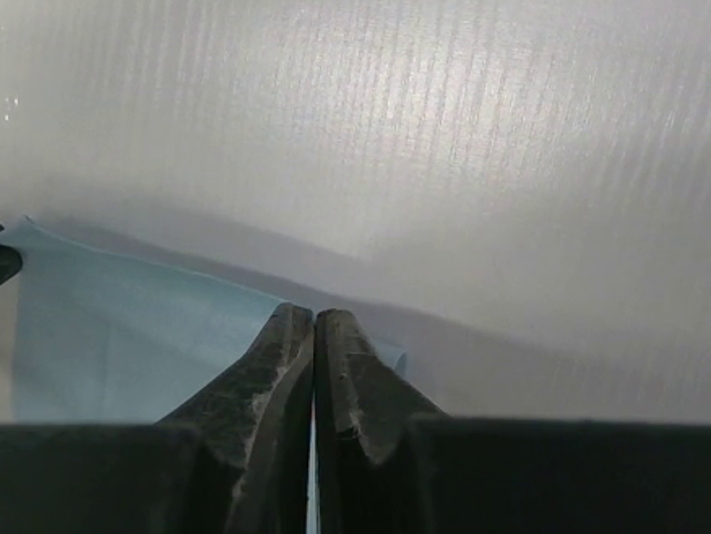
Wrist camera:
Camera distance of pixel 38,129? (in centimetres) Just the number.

20.3

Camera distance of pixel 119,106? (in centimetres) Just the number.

19.2

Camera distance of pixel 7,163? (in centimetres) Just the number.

20.9

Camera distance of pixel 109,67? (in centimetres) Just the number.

19.1

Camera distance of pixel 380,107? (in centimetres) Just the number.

16.6

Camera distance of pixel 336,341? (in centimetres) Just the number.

11.7

